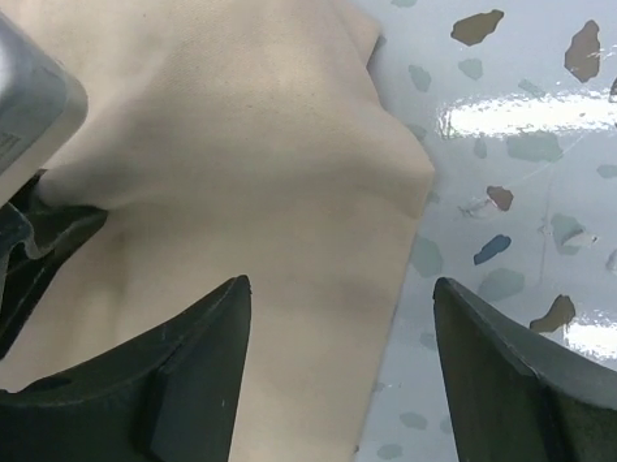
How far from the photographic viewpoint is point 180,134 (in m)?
0.189

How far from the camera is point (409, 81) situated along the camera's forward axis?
7.93 inches

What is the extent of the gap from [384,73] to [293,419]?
0.158 metres

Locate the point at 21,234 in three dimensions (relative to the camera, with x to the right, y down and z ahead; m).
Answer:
(-0.075, 0.001, 0.139)

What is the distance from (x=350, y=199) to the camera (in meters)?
0.212

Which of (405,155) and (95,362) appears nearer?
(95,362)

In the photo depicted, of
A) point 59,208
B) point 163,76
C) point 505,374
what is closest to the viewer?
point 505,374

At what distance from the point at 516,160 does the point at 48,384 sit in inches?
6.58

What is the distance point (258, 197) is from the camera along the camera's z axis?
215 millimetres

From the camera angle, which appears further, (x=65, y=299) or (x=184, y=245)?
(x=65, y=299)

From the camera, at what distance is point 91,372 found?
83 mm

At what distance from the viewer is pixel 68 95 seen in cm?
9.5

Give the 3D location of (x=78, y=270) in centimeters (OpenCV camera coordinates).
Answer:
(-11.5, 2.0, 26.6)

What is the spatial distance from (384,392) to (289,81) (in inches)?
5.23

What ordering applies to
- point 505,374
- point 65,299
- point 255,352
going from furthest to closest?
point 65,299
point 255,352
point 505,374

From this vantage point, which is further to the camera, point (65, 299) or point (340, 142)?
point (65, 299)

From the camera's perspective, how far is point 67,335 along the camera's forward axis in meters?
0.284

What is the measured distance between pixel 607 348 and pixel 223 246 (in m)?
0.163

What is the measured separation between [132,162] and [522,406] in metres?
0.166

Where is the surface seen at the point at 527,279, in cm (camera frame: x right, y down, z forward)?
(8.3, 1.8, 18.9)

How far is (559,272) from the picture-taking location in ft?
0.604

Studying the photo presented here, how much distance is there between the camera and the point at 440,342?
139mm

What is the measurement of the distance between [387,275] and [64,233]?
129 millimetres
